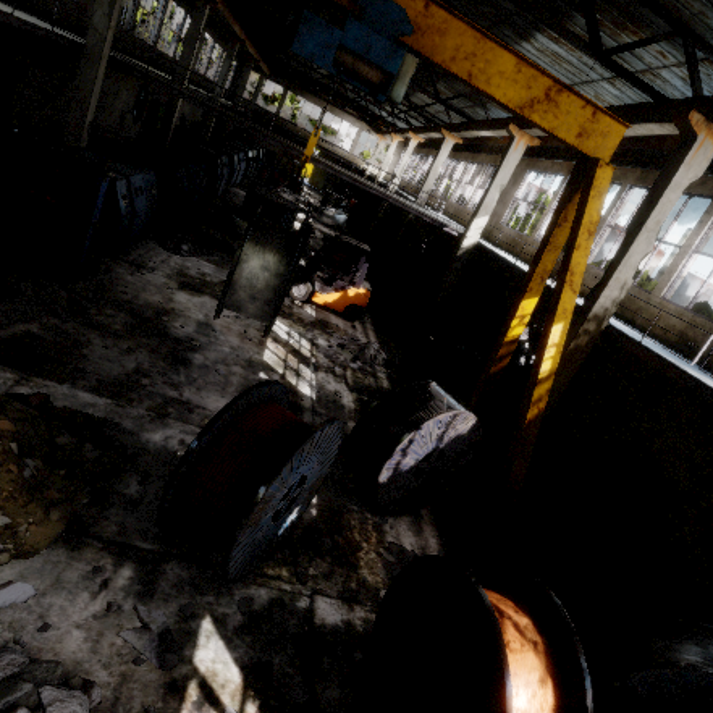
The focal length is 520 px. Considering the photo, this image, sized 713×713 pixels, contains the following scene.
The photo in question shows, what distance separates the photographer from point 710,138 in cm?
857

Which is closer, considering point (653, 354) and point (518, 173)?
point (653, 354)

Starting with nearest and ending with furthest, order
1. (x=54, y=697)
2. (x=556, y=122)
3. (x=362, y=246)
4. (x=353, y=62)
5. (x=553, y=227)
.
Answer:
1. (x=54, y=697)
2. (x=353, y=62)
3. (x=556, y=122)
4. (x=553, y=227)
5. (x=362, y=246)

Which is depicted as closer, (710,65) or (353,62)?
(353,62)

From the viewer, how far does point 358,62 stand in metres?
7.68

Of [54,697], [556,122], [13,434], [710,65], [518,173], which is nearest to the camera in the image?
[54,697]

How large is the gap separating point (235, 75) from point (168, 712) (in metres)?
58.4

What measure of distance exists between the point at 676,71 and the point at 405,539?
12096 millimetres

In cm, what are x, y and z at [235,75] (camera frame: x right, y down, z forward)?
(-1153, -2762, 5318)

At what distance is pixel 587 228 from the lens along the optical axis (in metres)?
8.44

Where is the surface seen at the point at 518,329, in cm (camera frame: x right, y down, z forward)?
(338, -57, 1042)

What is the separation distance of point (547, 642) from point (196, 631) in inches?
132

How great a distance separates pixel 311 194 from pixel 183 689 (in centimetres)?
4874

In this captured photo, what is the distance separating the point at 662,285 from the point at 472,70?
7.72 metres

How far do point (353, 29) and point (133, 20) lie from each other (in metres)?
22.7

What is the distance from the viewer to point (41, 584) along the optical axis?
198 inches

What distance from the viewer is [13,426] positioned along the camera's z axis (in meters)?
6.19

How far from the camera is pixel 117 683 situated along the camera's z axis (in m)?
4.49

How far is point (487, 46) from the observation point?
7.87 m

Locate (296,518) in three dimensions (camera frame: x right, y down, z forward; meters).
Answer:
(-0.72, 2.06, 6.63)

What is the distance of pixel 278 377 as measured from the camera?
11.2m

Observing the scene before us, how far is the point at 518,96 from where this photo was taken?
815 cm

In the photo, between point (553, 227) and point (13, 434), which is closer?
point (13, 434)
